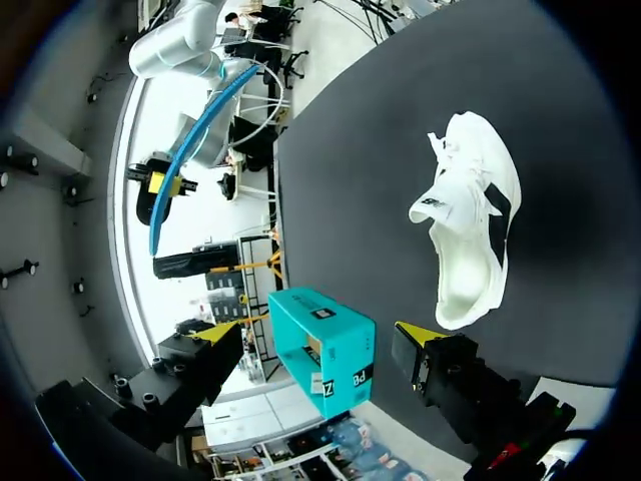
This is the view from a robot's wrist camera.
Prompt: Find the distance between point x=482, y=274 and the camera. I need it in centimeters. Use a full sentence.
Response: Point x=482, y=274 appears at a camera distance of 19.8 centimeters.

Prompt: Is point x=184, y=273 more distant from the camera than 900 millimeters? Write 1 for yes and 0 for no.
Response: 1

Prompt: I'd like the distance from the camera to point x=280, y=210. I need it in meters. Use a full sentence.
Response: The distance between the lens and point x=280, y=210 is 0.976 meters.

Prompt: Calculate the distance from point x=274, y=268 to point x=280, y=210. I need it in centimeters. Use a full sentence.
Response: The estimated distance from point x=280, y=210 to point x=274, y=268 is 180.7 centimeters.

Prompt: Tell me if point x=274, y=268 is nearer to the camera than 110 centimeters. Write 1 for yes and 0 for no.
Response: 0

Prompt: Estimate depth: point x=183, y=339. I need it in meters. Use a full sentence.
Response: Seen from the camera, point x=183, y=339 lies at a depth of 0.069 meters.

